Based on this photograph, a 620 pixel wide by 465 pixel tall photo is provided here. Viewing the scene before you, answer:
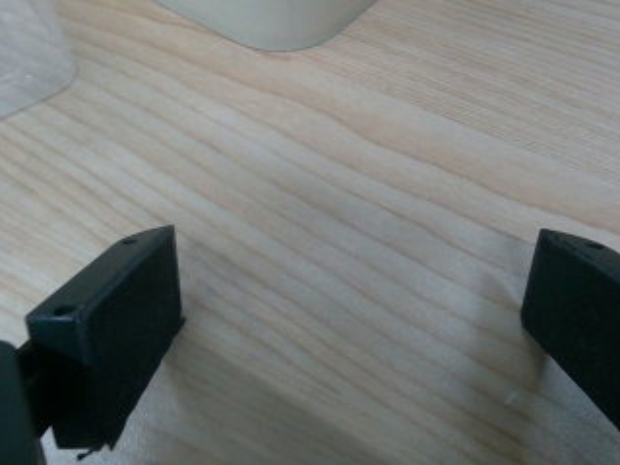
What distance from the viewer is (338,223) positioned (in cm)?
11.4

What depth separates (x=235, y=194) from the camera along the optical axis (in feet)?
0.39

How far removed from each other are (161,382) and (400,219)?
7.2cm

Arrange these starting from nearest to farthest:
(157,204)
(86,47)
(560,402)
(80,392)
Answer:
(80,392)
(560,402)
(157,204)
(86,47)

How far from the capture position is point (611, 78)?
0.451 ft

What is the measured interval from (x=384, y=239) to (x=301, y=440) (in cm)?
5.3

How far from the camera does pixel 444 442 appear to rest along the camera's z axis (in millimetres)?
90

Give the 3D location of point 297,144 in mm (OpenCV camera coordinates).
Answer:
(-4, -27, 127)

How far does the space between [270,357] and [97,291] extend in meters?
0.05

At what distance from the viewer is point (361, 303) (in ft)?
0.34

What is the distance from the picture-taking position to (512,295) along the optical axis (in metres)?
0.10

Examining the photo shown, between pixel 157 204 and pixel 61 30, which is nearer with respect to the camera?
pixel 157 204

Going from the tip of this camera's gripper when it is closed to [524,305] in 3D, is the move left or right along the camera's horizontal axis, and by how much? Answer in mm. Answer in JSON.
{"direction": "right", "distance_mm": 43}

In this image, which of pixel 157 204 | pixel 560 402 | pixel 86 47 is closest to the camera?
pixel 560 402

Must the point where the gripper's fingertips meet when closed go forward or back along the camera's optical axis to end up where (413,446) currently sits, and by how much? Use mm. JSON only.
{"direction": "back", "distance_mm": 23}

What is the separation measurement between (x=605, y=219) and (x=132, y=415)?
12.9 cm

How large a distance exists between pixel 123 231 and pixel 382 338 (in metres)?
0.07

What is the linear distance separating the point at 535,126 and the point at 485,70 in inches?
1.05

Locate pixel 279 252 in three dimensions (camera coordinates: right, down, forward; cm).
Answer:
(-0.8, 0.5, 11.1)

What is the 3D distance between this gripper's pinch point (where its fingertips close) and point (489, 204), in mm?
43

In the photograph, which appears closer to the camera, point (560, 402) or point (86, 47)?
point (560, 402)

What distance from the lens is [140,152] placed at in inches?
4.98

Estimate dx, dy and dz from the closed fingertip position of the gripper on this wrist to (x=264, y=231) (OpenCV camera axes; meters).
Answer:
(-0.021, -0.007, 0.001)

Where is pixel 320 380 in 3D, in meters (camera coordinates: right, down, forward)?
(0.002, 0.034, 0.096)

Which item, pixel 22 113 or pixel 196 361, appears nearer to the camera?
pixel 196 361

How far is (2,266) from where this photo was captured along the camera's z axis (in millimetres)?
110

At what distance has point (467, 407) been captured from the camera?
93 mm
